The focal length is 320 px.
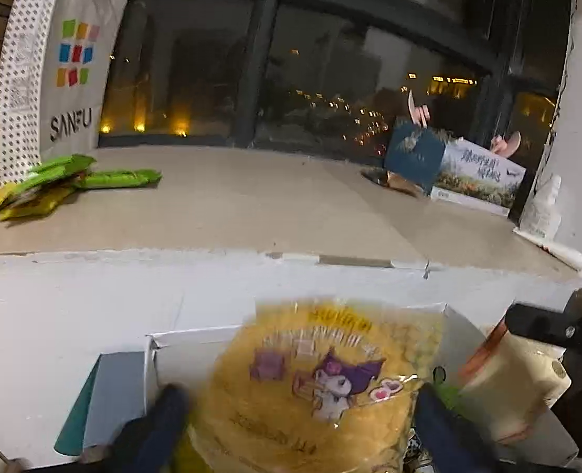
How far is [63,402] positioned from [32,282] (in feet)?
0.66

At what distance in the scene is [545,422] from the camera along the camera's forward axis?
0.17 meters

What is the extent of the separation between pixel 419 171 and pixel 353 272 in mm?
481

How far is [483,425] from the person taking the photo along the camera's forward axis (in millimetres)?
223

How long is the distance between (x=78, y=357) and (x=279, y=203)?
328mm

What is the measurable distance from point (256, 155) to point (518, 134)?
2.228 ft

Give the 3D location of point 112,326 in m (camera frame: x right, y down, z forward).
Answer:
(-0.191, 0.087, 0.296)

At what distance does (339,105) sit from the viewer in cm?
79.8

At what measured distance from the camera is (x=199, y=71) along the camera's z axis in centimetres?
69.5

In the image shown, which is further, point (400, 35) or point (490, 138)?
point (490, 138)

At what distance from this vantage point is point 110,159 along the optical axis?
57.4cm

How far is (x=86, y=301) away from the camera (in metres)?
0.28

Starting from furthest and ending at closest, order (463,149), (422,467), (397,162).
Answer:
(397,162), (463,149), (422,467)

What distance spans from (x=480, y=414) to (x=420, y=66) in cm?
87.5

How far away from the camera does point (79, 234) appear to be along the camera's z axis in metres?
0.29

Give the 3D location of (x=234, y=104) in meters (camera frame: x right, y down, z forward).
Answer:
(-0.139, -0.332, 0.750)

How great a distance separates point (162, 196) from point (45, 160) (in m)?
0.27

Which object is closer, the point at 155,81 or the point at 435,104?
the point at 155,81

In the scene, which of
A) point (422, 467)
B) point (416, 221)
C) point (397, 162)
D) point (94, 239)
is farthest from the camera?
point (397, 162)

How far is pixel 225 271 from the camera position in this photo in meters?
0.30

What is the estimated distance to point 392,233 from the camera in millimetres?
422

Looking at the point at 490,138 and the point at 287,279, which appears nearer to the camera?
the point at 287,279

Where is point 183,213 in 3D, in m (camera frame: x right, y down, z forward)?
(-0.125, -0.030, 0.364)
